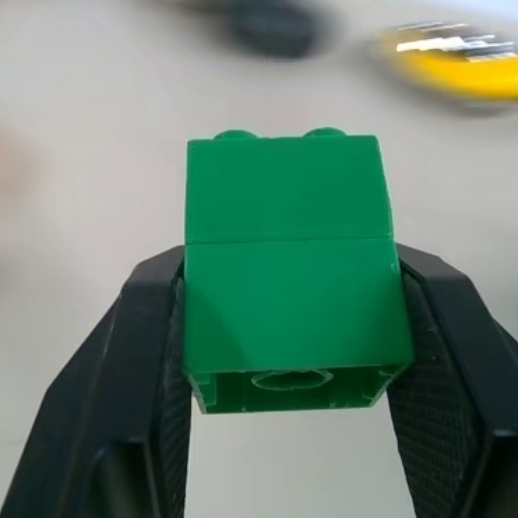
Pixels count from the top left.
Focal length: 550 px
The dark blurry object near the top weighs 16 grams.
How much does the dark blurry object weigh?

It weighs 16 grams.

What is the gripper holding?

A green toy block

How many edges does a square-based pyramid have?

Eight edges

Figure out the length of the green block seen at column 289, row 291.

4.8 cm

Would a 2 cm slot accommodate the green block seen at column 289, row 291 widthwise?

no

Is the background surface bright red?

No, it's pale.

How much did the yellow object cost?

I can't tell its price from the photo.

